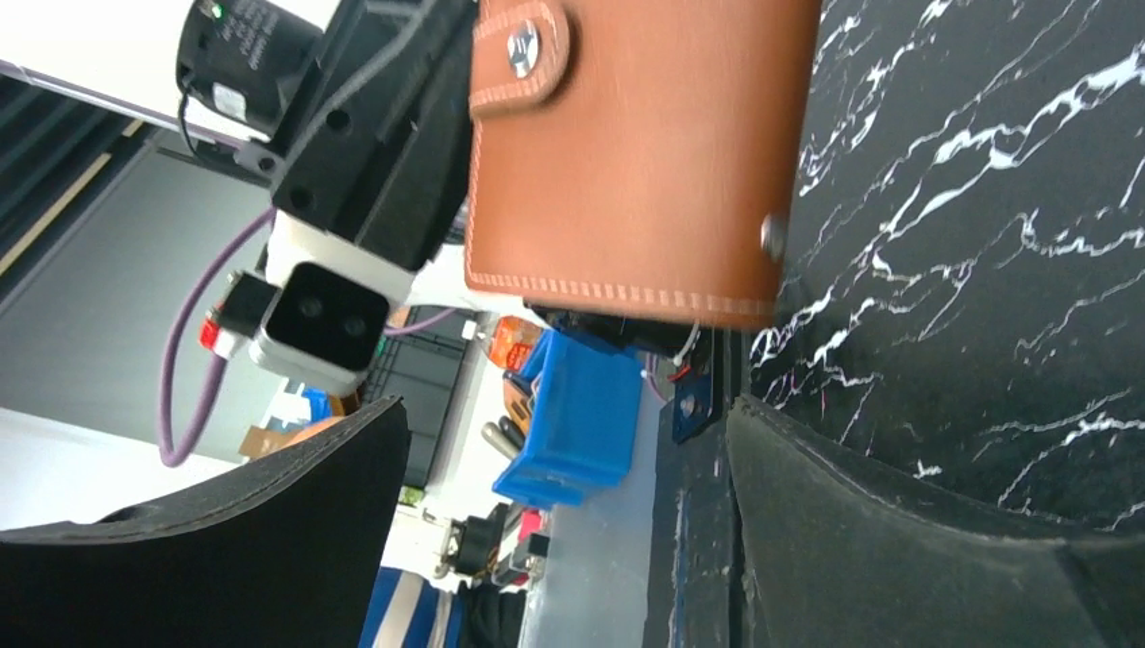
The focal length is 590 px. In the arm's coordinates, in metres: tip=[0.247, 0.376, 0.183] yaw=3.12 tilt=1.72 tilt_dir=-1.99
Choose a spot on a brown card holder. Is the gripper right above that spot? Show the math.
Brown card holder: pixel (637, 97)
Spot straight below the gripper: (1075, 572)
Error right in the image ~ 0.073 m (measured parallel to the ground, though from here the point appears left of the landing spot)
Error up in the image ~ -0.008 m (measured parallel to the ground, though from here the point appears above the landing spot)
Image right, in the arm's axes = (cos(yaw), sin(yaw)) = (cos(3.12), sin(3.12)) = (-1.000, 0.022)
Image up, in the arm's axes = (-sin(yaw), cos(yaw)) = (-0.022, -1.000)
Move = error right * image right + error up * image up = 0.073 * (-1.000, 0.022) + (-0.008) * (-0.022, -1.000) = (-0.073, 0.010) m
New position = tip + move = (0.247, 0.376) + (-0.073, 0.010) = (0.174, 0.386) m
Length of the move = sqrt((-0.073)**2 + 0.010**2) = 0.074 m
Lined up (within 0.02 m)? 0.074 >= 0.02, so no
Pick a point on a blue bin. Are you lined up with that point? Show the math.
Blue bin: pixel (574, 459)
Spot straight below the gripper: (1075, 572)
Error right in the image ~ -0.264 m
Error up in the image ~ 0.345 m
Image right, in the arm's axes = (cos(yaw), sin(yaw)) = (cos(3.12), sin(3.12)) = (-1.000, 0.022)
Image up, in the arm's axes = (-sin(yaw), cos(yaw)) = (-0.022, -1.000)
Move = error right * image right + error up * image up = -0.264 * (-1.000, 0.022) + 0.345 * (-0.022, -1.000) = (0.256, -0.351) m
New position = tip + move = (0.247, 0.376) + (0.256, -0.351) = (0.503, 0.025) m
Length of the move = sqrt(0.256**2 + (-0.351)**2) = 0.434 m
Lined up (within 0.02 m)? 0.434 >= 0.02, so no
